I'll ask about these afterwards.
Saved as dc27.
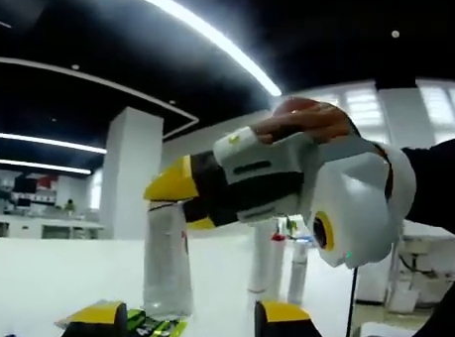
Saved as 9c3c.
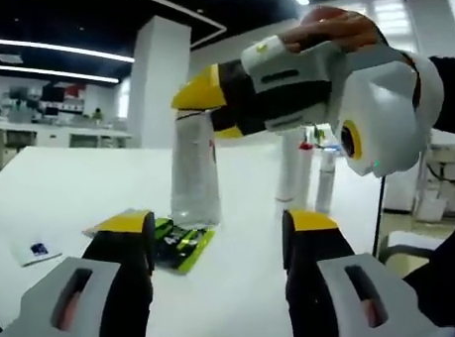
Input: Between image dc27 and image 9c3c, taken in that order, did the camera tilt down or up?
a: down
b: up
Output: a
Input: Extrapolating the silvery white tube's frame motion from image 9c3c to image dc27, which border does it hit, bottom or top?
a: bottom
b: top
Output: a
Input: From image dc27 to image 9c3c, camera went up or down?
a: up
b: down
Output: b
